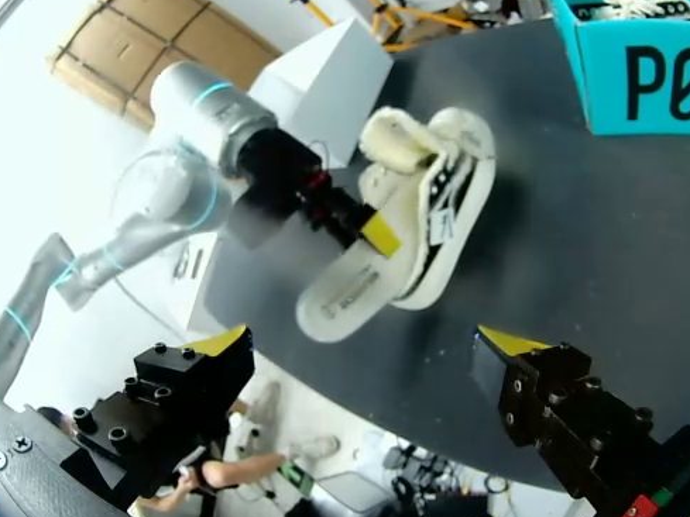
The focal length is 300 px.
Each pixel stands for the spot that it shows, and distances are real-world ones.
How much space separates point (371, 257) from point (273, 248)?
0.347 meters

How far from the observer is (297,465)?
1239 millimetres

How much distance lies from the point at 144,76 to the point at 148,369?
158.8 centimetres

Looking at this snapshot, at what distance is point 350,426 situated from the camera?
1.144 m

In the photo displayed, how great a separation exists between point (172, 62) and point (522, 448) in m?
1.776

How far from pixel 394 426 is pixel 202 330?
3.617 feet

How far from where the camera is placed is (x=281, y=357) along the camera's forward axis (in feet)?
1.519

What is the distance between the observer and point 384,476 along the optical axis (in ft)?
2.858

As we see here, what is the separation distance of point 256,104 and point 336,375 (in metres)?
0.349

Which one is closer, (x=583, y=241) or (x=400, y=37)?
(x=583, y=241)

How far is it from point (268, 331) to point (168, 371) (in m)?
0.456

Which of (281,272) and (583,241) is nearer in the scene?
(583,241)

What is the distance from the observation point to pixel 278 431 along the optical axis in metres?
1.416

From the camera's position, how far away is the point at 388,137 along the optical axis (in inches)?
11.74

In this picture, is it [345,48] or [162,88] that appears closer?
[162,88]

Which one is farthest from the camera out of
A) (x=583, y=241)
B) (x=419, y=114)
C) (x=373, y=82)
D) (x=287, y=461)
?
(x=287, y=461)

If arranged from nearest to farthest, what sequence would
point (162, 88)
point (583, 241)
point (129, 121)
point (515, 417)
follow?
point (515, 417) < point (583, 241) < point (162, 88) < point (129, 121)

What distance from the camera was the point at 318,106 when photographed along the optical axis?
1.465ft

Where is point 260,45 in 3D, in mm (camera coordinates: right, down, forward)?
(-515, -1207, 1357)

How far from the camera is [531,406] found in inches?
2.43

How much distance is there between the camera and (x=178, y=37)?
104.6cm

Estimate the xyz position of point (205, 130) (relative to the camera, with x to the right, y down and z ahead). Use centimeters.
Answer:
(-15.6, -13.6, 28.1)

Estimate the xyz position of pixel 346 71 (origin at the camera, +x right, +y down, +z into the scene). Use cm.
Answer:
(-0.2, -34.0, 46.9)
